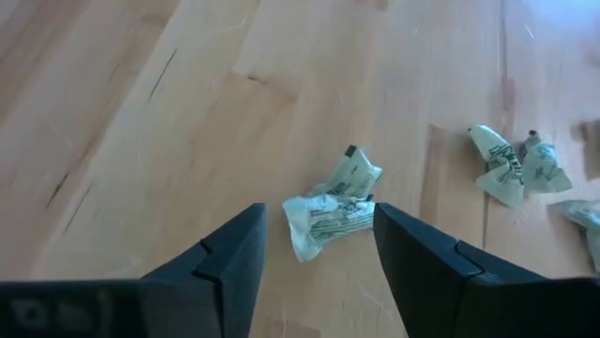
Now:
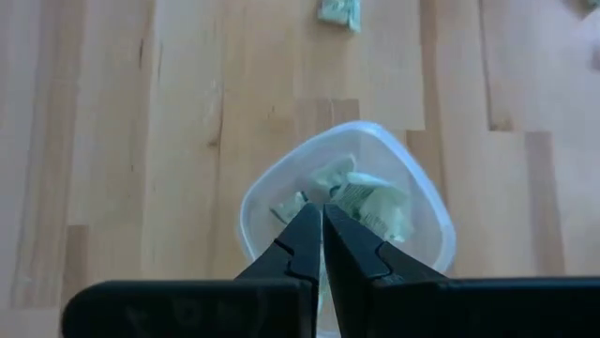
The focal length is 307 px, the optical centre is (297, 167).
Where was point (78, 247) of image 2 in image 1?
out of view
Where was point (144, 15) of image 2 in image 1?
[84, 144]
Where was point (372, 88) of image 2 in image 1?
[342, 319]
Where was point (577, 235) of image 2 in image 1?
out of view
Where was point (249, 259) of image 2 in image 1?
out of view
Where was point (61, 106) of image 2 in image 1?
out of view
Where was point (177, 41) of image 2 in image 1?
[112, 190]
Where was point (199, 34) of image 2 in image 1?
[144, 188]
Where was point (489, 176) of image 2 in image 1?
out of view
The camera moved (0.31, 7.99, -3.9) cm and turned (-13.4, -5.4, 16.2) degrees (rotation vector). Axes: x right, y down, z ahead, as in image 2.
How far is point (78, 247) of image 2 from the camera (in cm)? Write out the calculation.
In image 1: out of view, so can't triangulate
Depth by eye ≈ 17.8 cm
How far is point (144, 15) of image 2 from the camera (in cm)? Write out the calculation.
In image 1: (84, 144)
Lens distortion: small
With the camera's turn undone = (84, 144) rotated by (13.4, 5.4, -16.2) degrees = (112, 129)
Parallax in y = 129 - 15 = 114 px
Pixels from centre = 129 - 167 = -38 px
Depth = (focal length * move down - pixels from centre * move ahead) / parallax = (307 * 7.99 - (-38) * (-3.9)) / 114 = (2452.93 - 148.2) / 114 = 2304.73 / 114 = 20.2 cm
